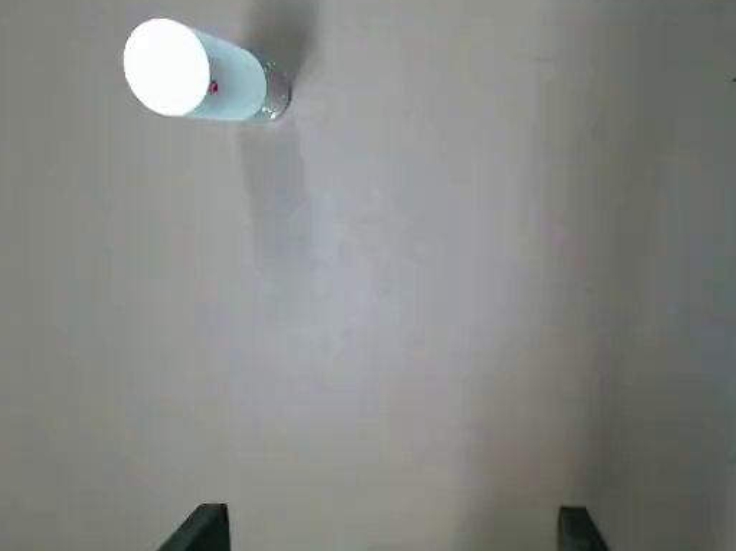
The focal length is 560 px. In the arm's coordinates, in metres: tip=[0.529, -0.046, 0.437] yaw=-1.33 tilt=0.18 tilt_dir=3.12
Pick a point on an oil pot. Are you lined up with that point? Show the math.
Oil pot: pixel (195, 79)
Spot straight below the gripper: (446, 256)
Offset right in the picture ≈ -0.161 m
Offset up in the picture ≈ 0.148 m
Picture right, in the arm's axes = (cos(yaw), sin(yaw)) = (cos(-1.33), sin(-1.33)) = (0.238, -0.971)
Picture up, in the arm's axes = (-sin(yaw), cos(yaw)) = (0.971, 0.238)
Move = offset right × picture right + offset up × picture up = -0.161 × (0.238, -0.971) + 0.148 × (0.971, 0.238) = (0.105, 0.192) m
Goal = tip + move = (0.529, -0.046) + (0.105, 0.192) = (0.634, 0.146) m
Length of the move = √(0.105² + 0.192²) = 0.219 m
Lined up (within 0.02 m)? 0.219 ≥ 0.02, so no
